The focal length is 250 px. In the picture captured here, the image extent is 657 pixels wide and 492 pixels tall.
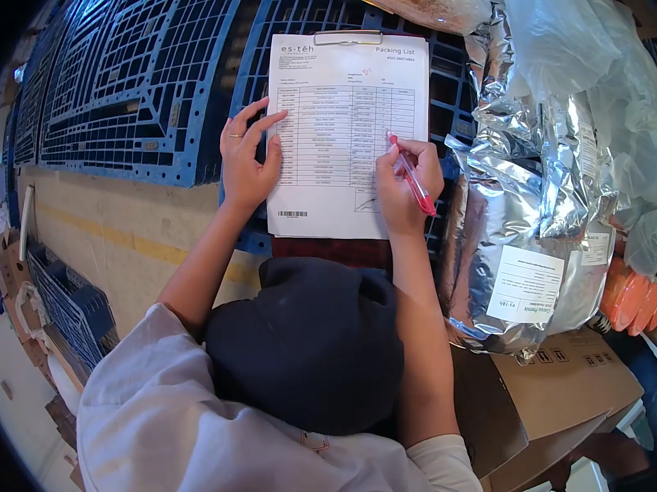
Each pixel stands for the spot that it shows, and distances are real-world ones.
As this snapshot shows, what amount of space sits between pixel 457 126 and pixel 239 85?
1.052ft

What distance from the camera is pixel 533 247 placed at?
0.676 feet

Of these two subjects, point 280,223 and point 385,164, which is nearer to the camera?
point 385,164

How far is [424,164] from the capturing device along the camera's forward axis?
0.253m

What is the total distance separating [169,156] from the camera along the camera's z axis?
36.2 cm

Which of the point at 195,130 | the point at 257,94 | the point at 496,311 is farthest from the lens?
the point at 195,130

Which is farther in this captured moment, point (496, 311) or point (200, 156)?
point (200, 156)

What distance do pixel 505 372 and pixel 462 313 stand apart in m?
0.204

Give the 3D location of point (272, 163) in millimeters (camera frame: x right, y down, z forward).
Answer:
(-73, -106, 308)

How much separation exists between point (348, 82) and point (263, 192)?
0.186m

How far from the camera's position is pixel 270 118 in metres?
0.285

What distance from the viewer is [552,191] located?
0.183m

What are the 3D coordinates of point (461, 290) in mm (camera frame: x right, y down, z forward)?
(161, 55, 274)

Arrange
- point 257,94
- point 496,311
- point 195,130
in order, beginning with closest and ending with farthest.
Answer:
point 496,311 < point 257,94 < point 195,130

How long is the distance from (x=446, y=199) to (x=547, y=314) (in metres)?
0.208

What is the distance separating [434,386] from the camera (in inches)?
10.16

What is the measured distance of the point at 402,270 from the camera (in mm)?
298

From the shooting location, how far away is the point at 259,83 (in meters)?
0.303

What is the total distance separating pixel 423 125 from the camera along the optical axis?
0.288 meters

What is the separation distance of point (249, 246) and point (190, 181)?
0.504 feet

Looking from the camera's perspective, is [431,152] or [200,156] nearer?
[431,152]

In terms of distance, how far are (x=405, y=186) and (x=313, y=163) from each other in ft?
0.420

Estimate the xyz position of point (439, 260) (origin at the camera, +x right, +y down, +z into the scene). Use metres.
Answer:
(0.157, 0.020, 0.335)
